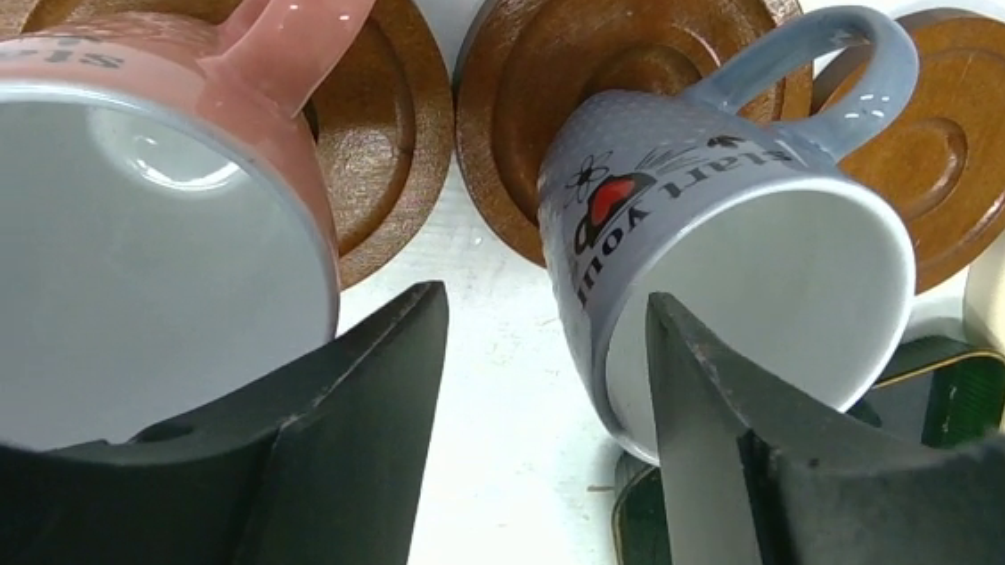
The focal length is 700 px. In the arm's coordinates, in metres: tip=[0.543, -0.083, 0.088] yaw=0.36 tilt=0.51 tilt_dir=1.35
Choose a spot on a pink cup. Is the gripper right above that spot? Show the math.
Pink cup: at (161, 205)
Spot straight below the gripper: (543, 302)
Error right in the image ≈ -0.082 m
Error up in the image ≈ 0.010 m
Image right, in the arm's axes = (cos(yaw), sin(yaw)) = (cos(0.36), sin(0.36)) = (0.936, 0.352)
Image up, in the arm's axes = (-sin(yaw), cos(yaw)) = (-0.352, 0.936)
Move = error right × image right + error up × image up = -0.082 × (0.936, 0.352) + 0.010 × (-0.352, 0.936) = (-0.080, -0.020) m
Target = tip + move = (0.543, -0.083) + (-0.080, -0.020) = (0.463, -0.103) m
Distance to move = √((-0.080)² + (-0.020)²) = 0.082 m
Lined up (within 0.02 m)? 0.082 ≥ 0.02, so no
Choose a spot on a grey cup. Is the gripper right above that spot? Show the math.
Grey cup: at (713, 241)
Spot straight below the gripper: (543, 302)
Error right in the image ≈ 0.050 m
Error up in the image ≈ -0.002 m
Image right, in the arm's axes = (cos(yaw), sin(yaw)) = (cos(0.36), sin(0.36)) = (0.936, 0.352)
Image up, in the arm's axes = (-sin(yaw), cos(yaw)) = (-0.352, 0.936)
Move = error right × image right + error up × image up = 0.050 × (0.936, 0.352) + (-0.002) × (-0.352, 0.936) = (0.048, 0.016) m
Target = tip + move = (0.543, -0.083) + (0.048, 0.016) = (0.591, -0.067) m
Distance to move = √(0.048² + 0.016²) = 0.051 m
Lined up (within 0.02 m)? 0.051 ≥ 0.02, so no
